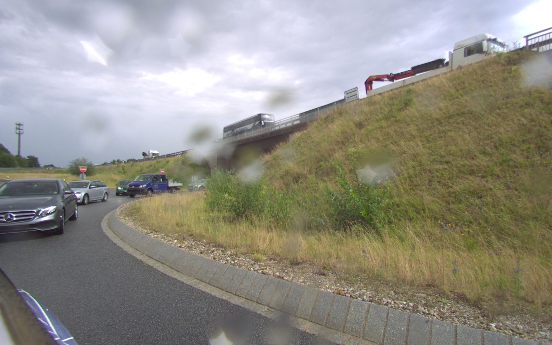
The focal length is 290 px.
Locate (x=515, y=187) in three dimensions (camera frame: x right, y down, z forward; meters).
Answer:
(5.27, 0.34, 6.20)

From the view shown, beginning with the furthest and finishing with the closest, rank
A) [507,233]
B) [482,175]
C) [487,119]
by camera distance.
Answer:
[487,119] → [482,175] → [507,233]

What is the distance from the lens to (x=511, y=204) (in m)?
5.80

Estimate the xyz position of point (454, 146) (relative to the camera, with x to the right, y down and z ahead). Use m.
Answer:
(5.43, -0.73, 8.53)

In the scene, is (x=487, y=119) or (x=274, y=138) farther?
(x=274, y=138)

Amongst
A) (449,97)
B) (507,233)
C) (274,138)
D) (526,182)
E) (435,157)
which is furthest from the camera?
(274,138)

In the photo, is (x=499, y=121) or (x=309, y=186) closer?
(x=499, y=121)

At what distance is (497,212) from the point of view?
18.7 ft

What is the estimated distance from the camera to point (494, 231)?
5.44m

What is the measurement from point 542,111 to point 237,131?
40569mm

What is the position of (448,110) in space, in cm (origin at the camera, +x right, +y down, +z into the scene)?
(658, -222, 1069)

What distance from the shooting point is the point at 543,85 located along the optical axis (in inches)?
360

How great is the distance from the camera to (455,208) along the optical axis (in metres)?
6.36

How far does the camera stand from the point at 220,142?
46511 millimetres

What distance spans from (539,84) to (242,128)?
1497 inches

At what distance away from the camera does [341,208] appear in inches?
287

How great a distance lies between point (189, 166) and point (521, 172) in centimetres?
4768

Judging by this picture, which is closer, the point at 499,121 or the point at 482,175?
the point at 482,175

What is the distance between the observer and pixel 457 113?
1027 cm

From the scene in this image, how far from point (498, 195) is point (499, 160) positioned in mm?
1419

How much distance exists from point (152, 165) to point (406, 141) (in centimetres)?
7224

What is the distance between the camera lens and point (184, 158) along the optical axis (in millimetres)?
53180

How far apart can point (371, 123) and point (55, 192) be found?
12.9m
